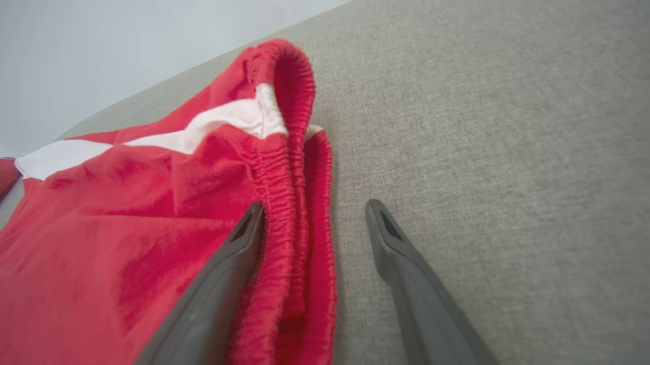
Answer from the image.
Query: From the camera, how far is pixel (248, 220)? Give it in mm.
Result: 97 millimeters
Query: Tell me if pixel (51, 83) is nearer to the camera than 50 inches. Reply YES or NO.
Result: YES
